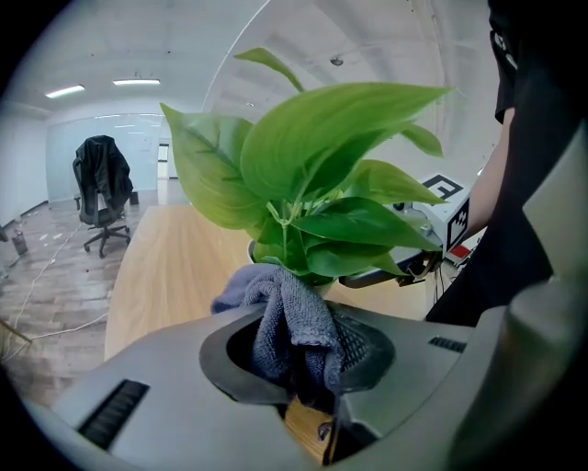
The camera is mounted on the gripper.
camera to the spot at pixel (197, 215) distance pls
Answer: Maybe 466 millimeters.
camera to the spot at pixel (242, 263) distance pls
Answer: Maybe 296 millimeters.
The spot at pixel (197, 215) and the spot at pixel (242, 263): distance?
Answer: About 333 millimeters, straight-line.
